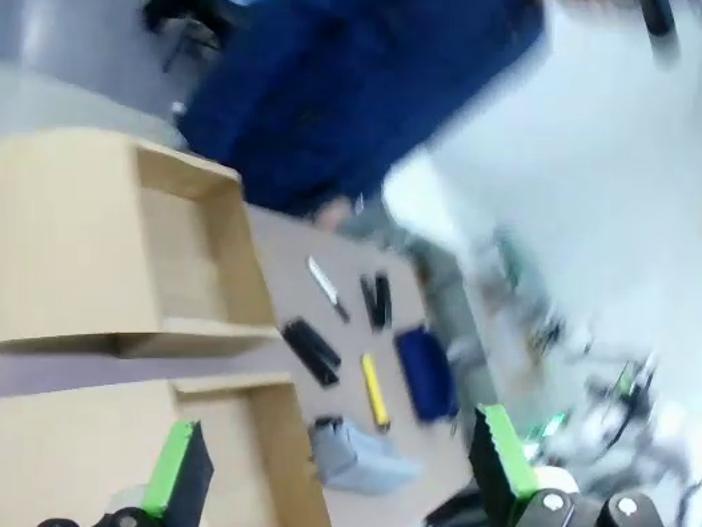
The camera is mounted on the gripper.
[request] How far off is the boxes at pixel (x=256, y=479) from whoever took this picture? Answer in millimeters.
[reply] 562 mm.
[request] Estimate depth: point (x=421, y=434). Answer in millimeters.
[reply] 971 mm.
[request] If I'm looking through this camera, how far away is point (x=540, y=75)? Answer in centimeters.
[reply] 299.7 cm.
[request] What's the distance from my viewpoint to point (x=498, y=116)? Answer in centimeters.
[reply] 333.4 cm.
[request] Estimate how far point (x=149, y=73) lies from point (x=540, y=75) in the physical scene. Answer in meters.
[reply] 2.479 m.
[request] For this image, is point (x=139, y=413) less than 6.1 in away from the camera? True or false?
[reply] False.
